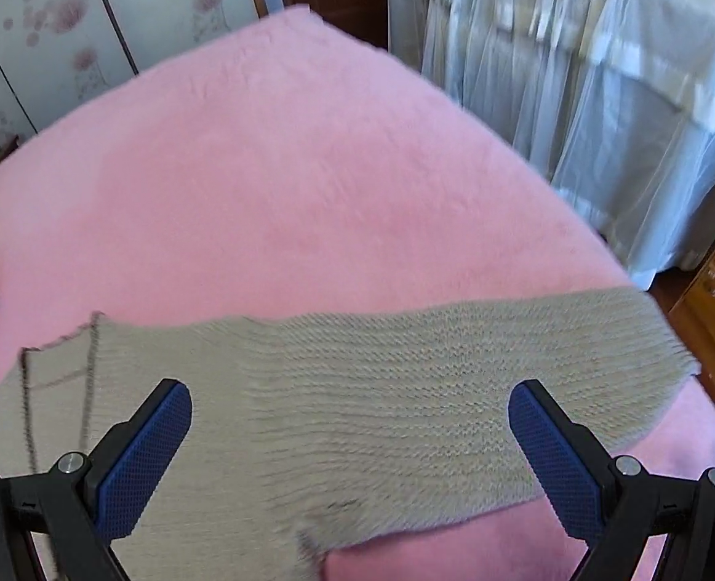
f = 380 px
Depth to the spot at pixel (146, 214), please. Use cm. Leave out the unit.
45.7
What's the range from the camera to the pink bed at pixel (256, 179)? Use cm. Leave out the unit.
44.6
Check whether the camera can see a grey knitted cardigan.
yes
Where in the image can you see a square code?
not in frame
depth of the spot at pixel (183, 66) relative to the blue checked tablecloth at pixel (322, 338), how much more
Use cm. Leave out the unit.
not in this picture
